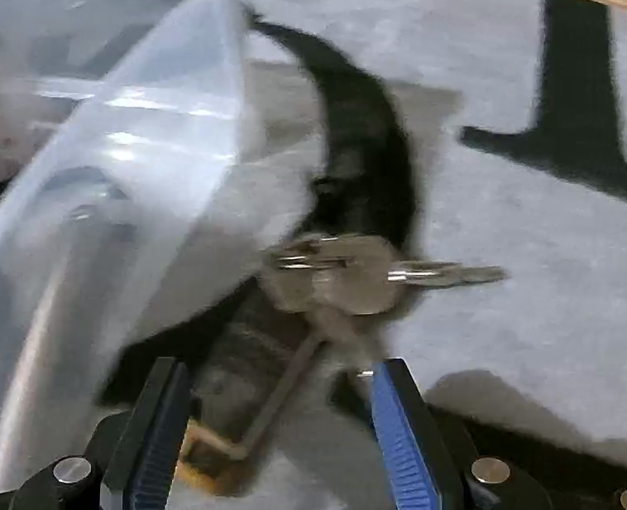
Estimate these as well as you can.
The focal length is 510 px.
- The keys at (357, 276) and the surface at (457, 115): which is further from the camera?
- The surface at (457, 115)
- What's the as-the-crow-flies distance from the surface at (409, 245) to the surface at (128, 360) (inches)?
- 3.9 inches
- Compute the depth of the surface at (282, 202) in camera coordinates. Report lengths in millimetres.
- 183 millimetres
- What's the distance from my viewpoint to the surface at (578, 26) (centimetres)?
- 22.9 centimetres
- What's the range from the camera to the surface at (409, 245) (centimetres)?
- 16.8 centimetres
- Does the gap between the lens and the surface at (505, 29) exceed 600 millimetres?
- No
